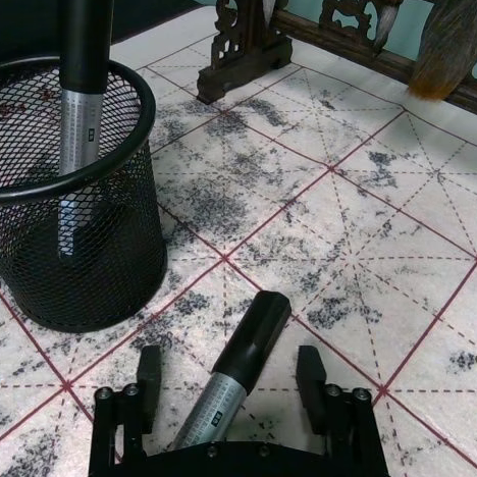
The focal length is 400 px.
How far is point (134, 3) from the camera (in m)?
0.458
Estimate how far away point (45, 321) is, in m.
0.195
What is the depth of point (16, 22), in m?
0.426
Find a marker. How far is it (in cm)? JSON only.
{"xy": [241, 361], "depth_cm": 17.3}
